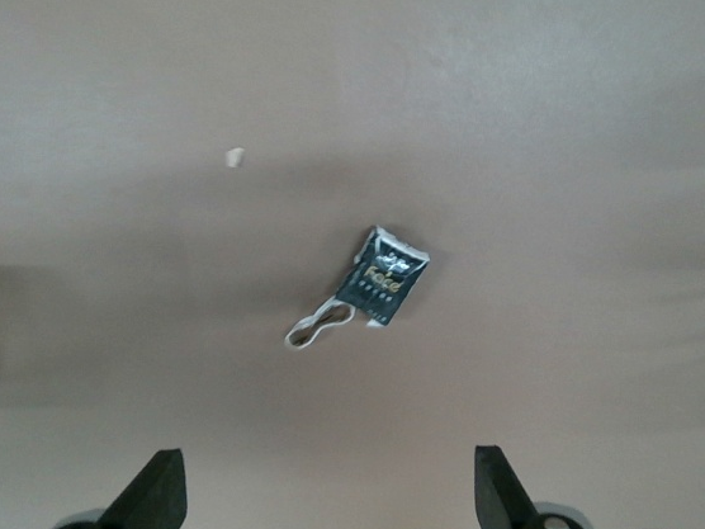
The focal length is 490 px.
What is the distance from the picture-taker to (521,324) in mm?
439

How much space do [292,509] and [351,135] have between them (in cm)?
40.0

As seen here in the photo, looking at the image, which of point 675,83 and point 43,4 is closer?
point 675,83

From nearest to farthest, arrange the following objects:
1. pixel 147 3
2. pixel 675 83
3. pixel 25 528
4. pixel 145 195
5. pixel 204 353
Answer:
pixel 675 83 < pixel 147 3 < pixel 145 195 < pixel 204 353 < pixel 25 528

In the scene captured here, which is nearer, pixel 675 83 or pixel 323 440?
pixel 675 83

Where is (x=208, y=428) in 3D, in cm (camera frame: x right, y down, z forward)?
(-15.0, 17.1, 51.2)

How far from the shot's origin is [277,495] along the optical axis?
0.528 m

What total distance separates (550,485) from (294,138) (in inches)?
16.46

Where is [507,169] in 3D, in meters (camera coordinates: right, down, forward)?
(0.128, -0.078, 0.403)

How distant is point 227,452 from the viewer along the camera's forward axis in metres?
0.518

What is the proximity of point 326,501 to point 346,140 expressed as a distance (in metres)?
0.377

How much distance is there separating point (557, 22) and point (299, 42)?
19.8 centimetres

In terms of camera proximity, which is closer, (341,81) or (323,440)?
(341,81)

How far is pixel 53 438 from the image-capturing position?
54.0 cm

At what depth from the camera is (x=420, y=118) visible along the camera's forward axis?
400 millimetres

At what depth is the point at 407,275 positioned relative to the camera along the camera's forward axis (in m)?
0.417

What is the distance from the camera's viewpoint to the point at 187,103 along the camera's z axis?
1.375ft

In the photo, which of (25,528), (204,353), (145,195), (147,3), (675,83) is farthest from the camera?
(25,528)

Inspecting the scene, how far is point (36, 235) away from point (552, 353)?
1.630 feet

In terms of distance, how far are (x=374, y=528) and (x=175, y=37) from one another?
51.7 centimetres

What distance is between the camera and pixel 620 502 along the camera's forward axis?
18.87 inches

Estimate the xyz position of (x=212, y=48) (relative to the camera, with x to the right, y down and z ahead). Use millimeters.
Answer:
(-114, -175, 404)

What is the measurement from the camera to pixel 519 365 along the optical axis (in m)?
0.451
